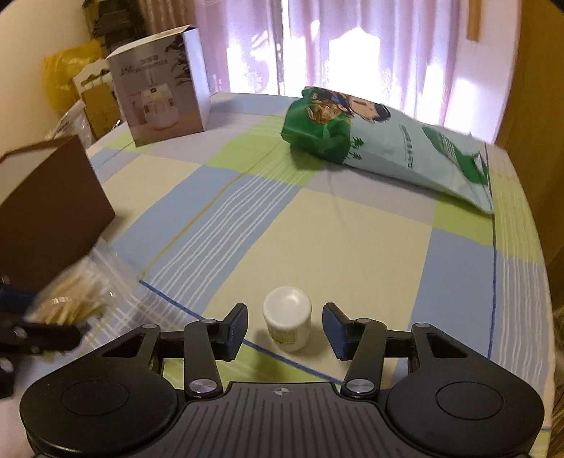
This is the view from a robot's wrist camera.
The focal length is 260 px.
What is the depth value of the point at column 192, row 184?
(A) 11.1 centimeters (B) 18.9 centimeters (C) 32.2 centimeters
(C) 32.2 centimeters

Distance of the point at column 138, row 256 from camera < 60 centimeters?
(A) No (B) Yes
(B) Yes

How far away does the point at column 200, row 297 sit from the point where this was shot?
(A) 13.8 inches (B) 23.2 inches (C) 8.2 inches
(C) 8.2 inches

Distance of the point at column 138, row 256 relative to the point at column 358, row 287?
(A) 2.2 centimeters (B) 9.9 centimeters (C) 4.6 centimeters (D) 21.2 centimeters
(D) 21.2 centimeters

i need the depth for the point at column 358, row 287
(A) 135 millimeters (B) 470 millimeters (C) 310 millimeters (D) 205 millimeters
(D) 205 millimeters

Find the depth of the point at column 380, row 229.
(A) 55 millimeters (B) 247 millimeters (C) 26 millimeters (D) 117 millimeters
(B) 247 millimeters

